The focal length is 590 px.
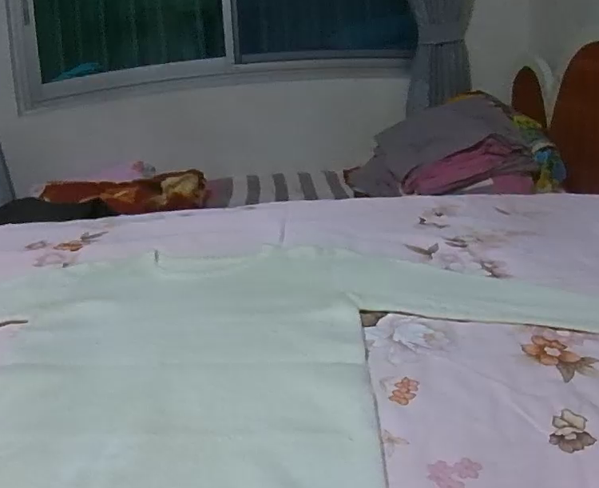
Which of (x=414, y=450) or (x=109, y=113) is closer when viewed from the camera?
(x=414, y=450)

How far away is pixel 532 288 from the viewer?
2.255 ft

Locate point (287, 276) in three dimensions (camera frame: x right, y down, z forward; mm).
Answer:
(-15, 40, 735)

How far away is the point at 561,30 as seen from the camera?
2.008m

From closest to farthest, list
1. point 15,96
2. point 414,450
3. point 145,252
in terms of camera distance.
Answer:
point 414,450 < point 145,252 < point 15,96

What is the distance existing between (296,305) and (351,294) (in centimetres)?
6.8

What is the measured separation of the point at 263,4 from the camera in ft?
7.590

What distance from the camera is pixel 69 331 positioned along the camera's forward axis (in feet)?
2.007

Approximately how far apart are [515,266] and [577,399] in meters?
0.310

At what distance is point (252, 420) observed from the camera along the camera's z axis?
45.6 centimetres

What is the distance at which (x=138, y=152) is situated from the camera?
7.895 feet

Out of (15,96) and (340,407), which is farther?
(15,96)

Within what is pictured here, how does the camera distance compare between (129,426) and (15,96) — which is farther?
(15,96)

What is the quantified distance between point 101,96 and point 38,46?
0.375 metres

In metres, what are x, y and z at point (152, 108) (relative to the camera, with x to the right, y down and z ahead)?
(-0.587, -0.573, 2.364)

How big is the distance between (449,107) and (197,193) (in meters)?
0.970

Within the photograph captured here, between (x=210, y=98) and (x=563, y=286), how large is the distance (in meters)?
1.924

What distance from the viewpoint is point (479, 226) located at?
35.60 inches

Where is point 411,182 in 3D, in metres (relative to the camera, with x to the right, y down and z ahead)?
(0.351, -0.200, 1.860)

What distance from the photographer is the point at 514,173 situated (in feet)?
5.858

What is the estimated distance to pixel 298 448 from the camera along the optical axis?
41.9 cm

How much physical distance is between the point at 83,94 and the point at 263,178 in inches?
32.92

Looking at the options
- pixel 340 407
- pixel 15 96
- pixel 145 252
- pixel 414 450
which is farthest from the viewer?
pixel 15 96
